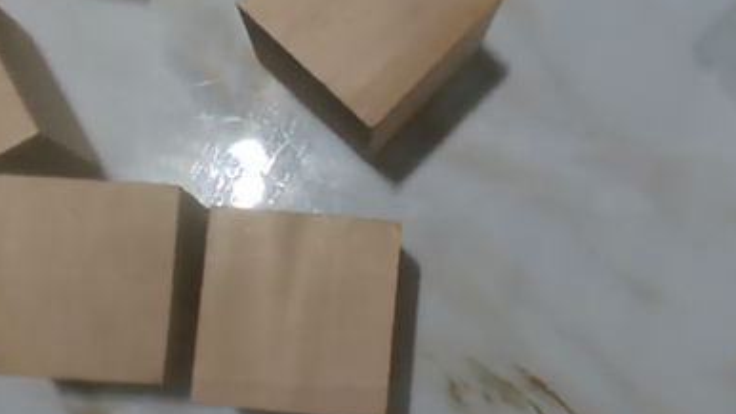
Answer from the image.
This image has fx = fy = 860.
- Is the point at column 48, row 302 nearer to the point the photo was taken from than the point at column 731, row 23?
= yes
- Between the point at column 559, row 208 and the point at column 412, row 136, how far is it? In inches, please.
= 2.4
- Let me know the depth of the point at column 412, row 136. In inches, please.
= 12.7
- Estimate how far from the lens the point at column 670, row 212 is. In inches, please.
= 12.6
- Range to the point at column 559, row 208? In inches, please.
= 12.5
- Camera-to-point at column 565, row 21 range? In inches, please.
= 12.9
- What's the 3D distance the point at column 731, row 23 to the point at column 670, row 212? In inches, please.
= 2.9
